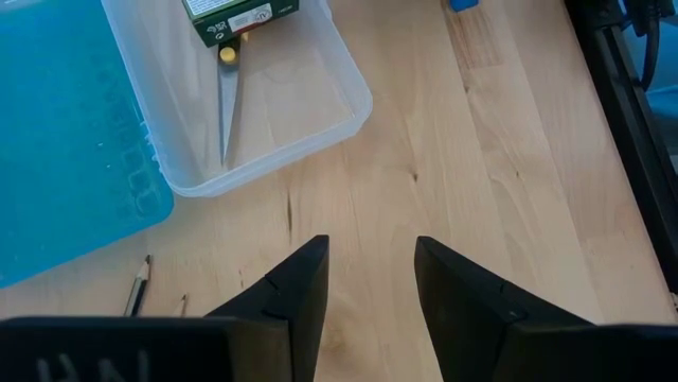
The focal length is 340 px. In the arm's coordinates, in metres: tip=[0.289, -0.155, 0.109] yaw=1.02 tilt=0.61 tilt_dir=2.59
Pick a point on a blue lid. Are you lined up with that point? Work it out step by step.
Blue lid: at (86, 192)
Going straight down, the gripper lands at: (358, 270)
Offset right in the image: about -0.181 m
Offset up in the image: about 0.050 m
Image right, in the arm's axes = (cos(yaw), sin(yaw)) = (cos(1.02), sin(1.02)) = (0.523, 0.852)
Image up, in the arm's axes = (-sin(yaw), cos(yaw)) = (-0.852, 0.523)
Move = offset right * image right + offset up * image up = -0.181 * (0.523, 0.852) + 0.050 * (-0.852, 0.523) = (-0.137, -0.128) m
New position = tip + move = (0.289, -0.155) + (-0.137, -0.128) = (0.152, -0.283) m
Distance to move = sqrt((-0.137)^2 + (-0.128)^2) = 0.187 m
Lined up (within 0.02 m)? 0.187 >= 0.02, so no
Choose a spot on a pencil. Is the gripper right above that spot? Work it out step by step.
Pencil: at (135, 300)
Going straight down, the gripper lands at: (358, 270)
Offset right in the image: about -0.144 m
Offset up in the image: about -0.020 m
Image right, in the arm's axes = (cos(yaw), sin(yaw)) = (cos(1.02), sin(1.02)) = (0.523, 0.852)
Image up, in the arm's axes = (-sin(yaw), cos(yaw)) = (-0.852, 0.523)
Move = offset right * image right + offset up * image up = -0.144 * (0.523, 0.852) + (-0.020) * (-0.852, 0.523) = (-0.058, -0.133) m
New position = tip + move = (0.289, -0.155) + (-0.058, -0.133) = (0.231, -0.288) m
Distance to move = sqrt((-0.058)^2 + (-0.133)^2) = 0.145 m
Lined up (within 0.02 m)? 0.145 >= 0.02, so no
